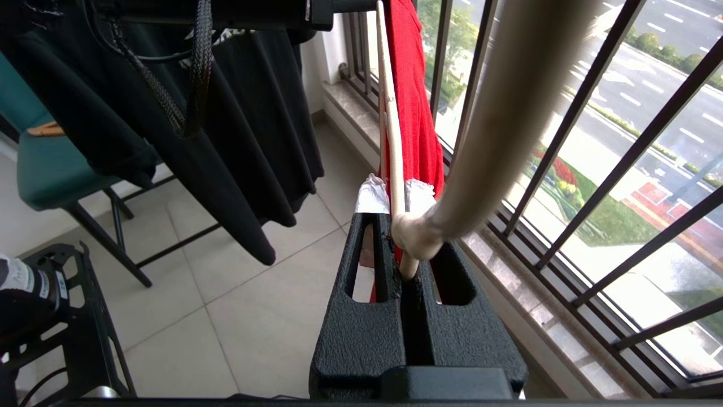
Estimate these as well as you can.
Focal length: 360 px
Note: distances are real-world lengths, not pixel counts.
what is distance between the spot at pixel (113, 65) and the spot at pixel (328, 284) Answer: 1006 millimeters
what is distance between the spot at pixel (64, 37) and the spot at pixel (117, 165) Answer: 170 millimeters
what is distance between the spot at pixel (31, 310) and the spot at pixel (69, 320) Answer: 40 millimeters
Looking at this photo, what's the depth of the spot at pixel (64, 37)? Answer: 445 millimeters
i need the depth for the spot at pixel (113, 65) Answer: 479 millimeters
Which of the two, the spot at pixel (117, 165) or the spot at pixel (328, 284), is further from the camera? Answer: The spot at pixel (328, 284)
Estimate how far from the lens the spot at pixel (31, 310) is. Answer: 430 millimeters
